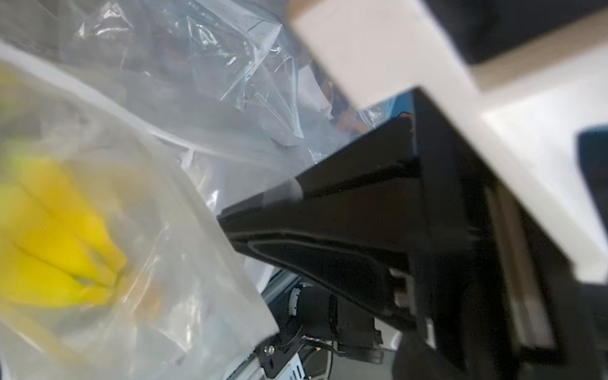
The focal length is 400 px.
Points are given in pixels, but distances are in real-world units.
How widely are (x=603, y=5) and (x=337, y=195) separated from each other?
0.303ft

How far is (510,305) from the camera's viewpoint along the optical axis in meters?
0.12

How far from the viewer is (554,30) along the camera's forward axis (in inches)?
2.75

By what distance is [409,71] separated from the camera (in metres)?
0.07

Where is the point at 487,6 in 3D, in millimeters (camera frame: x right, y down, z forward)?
(27, -26, 66)

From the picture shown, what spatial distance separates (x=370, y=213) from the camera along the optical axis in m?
0.14

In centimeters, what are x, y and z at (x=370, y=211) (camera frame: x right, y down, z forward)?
(1.9, 0.6, 14.0)

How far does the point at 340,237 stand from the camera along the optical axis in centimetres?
14.1

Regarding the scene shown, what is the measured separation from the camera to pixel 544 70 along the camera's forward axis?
7.1 centimetres

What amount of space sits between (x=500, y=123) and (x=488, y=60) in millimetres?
14

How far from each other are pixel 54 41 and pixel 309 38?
14.99 inches

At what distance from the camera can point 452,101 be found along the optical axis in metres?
0.08

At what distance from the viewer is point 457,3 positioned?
0.215 ft

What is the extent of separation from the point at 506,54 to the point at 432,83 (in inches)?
0.43

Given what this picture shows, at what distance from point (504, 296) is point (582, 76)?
0.07 metres

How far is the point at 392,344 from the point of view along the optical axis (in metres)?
0.50

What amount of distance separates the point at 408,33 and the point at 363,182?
0.09 meters

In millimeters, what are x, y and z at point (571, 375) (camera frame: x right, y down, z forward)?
(55, 36, 111)
